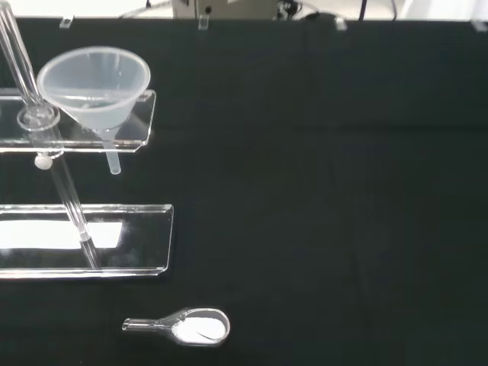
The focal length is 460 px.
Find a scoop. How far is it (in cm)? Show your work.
Position in the image: (191, 327)
Endpoints: (122, 327), (230, 327)
Apparent size = 230 − 122 = 108 px
True size ≈ 10.9 cm
Depth = focal length × true size ÷ apparent size = 460 × 10.9 ÷ 108 = 46.4 cm
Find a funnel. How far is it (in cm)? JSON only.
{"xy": [94, 78], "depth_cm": 41.2}
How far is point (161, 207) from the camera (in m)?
0.583
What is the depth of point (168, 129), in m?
0.687
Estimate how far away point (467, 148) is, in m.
0.678
